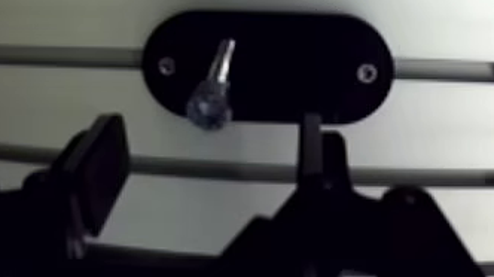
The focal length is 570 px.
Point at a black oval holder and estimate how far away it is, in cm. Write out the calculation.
Location: (305, 57)
Edge pixels: (141, 64), (393, 70)
Span in the image = √((393 - 141)² + (70 - 64)²) = 252 px
True span ≈ 10.3 cm
Depth = focal length · true span / span in the image = 570 · 10.3 / 252 = 23.3 cm
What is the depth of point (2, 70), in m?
0.245
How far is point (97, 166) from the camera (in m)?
0.147
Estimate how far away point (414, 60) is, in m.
0.245
